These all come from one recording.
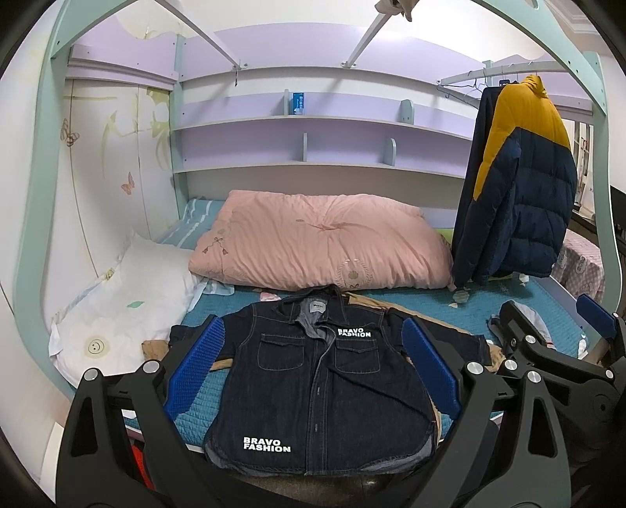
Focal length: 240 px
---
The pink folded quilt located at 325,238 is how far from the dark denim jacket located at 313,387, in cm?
roughly 50.5 centimetres

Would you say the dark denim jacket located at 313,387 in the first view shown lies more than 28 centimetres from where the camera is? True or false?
true

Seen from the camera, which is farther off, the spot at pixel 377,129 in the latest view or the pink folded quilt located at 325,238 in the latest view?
The spot at pixel 377,129 in the latest view.

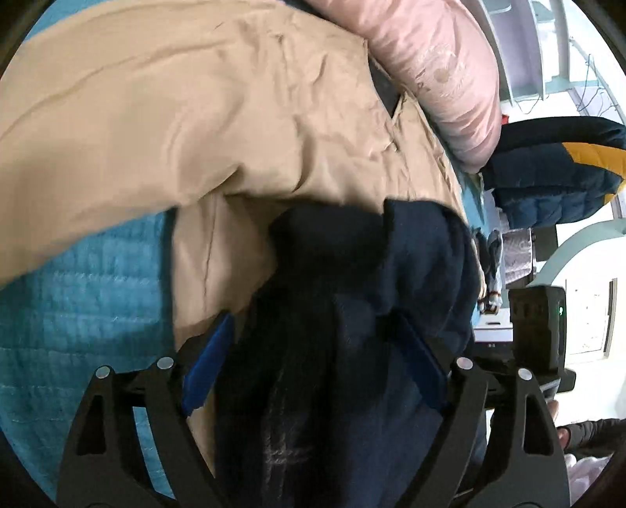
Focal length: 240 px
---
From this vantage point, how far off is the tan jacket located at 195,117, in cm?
It's roughly 9.4 centimetres from the lens.

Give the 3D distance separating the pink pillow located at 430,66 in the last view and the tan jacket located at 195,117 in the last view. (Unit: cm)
Straight line: 40.7 centimetres.

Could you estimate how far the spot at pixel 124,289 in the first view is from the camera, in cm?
Its depth is about 64.7 centimetres.

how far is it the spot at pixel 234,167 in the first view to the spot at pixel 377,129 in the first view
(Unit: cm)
~79.8 centimetres

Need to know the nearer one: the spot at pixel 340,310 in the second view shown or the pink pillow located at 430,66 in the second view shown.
The spot at pixel 340,310 in the second view shown is in front.

